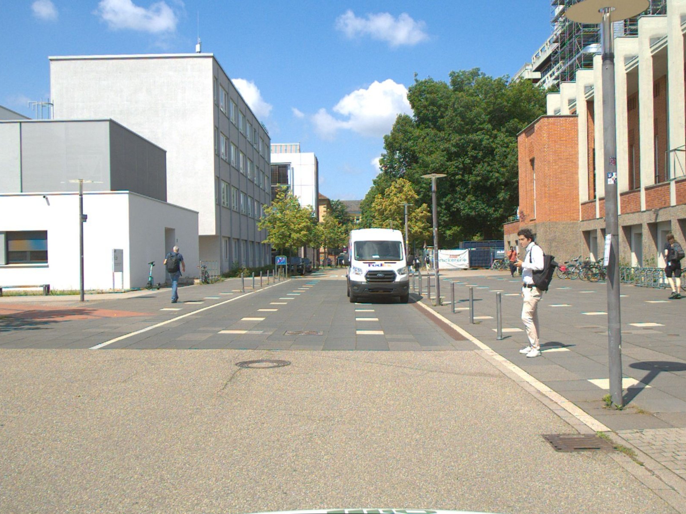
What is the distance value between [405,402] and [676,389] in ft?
9.85

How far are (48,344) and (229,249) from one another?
4611 cm

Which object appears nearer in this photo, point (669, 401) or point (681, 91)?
point (669, 401)

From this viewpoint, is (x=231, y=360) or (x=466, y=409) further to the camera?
(x=231, y=360)

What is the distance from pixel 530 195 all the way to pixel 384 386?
38.0 metres

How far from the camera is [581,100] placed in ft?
132

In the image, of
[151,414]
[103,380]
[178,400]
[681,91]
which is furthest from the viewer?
[681,91]

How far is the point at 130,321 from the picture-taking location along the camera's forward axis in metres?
16.2

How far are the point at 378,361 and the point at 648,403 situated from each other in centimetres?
408

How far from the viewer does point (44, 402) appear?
7333 mm

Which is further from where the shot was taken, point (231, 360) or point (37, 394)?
point (231, 360)

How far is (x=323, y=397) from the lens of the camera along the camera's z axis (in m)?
7.50

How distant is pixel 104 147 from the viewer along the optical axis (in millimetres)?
34566

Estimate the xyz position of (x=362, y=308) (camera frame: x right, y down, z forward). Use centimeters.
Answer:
(56, 144, 2025)

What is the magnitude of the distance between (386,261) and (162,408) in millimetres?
16440

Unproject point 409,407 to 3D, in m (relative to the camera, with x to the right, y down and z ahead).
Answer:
(0.67, 1.44, 6.95)

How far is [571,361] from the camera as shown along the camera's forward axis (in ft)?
31.5

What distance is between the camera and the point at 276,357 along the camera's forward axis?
1039cm

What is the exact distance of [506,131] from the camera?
70.6 meters

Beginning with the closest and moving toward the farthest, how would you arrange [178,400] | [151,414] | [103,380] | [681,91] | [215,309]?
[151,414] < [178,400] < [103,380] < [215,309] < [681,91]

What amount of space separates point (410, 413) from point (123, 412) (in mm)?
2779

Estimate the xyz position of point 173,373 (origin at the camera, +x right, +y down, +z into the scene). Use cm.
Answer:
(-219, 143, 893)

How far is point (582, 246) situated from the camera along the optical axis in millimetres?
40164
